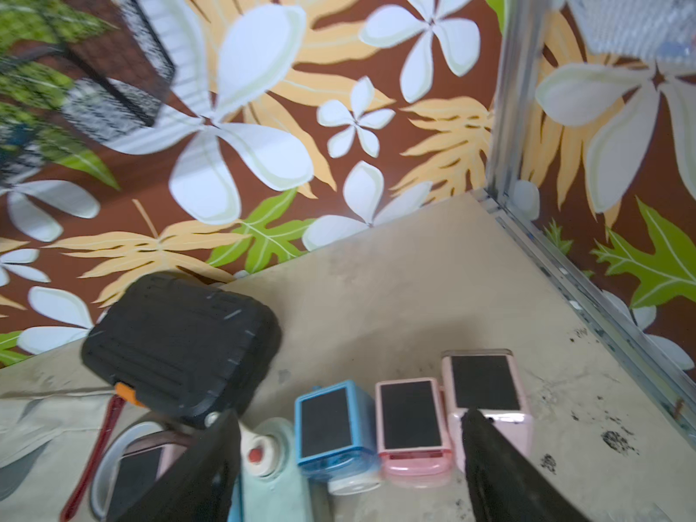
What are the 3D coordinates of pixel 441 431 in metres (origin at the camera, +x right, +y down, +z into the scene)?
(0.069, 0.117, 0.216)

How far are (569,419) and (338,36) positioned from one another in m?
0.420

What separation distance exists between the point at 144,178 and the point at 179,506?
39.4 cm

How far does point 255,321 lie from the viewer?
1.100 feet

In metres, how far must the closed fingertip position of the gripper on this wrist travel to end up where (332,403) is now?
0.156

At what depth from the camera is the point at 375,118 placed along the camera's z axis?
1.253 ft

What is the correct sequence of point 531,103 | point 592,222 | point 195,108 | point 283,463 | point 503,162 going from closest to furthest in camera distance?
1. point 283,463
2. point 195,108
3. point 592,222
4. point 531,103
5. point 503,162

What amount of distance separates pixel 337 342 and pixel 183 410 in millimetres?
174

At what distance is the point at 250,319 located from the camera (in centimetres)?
33.5

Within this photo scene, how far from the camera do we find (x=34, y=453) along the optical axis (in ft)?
1.198

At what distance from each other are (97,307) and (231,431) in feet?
1.754

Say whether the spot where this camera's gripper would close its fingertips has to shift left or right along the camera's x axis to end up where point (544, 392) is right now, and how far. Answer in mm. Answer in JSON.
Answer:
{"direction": "right", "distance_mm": 190}

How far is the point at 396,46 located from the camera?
13.09 inches

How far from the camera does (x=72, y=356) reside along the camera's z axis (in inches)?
18.27

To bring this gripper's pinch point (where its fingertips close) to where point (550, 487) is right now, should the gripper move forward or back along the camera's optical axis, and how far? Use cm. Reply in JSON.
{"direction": "back", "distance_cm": 3.1}

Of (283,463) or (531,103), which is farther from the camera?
(531,103)

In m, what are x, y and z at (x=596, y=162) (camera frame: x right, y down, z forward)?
(0.275, -0.102, 0.323)

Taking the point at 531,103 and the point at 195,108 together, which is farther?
the point at 531,103

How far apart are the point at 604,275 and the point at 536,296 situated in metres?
0.102

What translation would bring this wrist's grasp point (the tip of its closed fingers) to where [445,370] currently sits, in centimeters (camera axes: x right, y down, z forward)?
(7.7, 3.1, 13.8)

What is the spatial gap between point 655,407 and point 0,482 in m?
0.708

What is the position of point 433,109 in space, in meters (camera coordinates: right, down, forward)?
(0.114, -0.189, 0.392)

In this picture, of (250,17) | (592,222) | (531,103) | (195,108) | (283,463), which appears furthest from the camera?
(531,103)

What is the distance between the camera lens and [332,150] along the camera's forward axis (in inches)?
15.60

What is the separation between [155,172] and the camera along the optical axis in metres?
0.360

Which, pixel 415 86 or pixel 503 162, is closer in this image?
pixel 415 86

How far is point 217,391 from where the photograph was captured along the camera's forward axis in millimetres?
295
